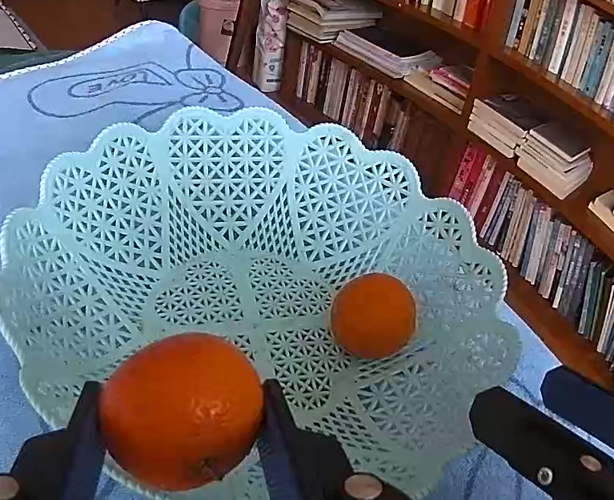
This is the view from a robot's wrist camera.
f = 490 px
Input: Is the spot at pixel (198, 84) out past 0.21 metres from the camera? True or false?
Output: True
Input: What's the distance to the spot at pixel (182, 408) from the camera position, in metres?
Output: 0.095 metres
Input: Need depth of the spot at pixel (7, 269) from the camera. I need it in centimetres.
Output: 15.6 centimetres
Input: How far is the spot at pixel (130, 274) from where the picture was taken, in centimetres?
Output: 22.7 centimetres
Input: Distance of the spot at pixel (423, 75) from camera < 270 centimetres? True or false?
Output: True
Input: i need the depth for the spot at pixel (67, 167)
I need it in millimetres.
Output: 204 millimetres
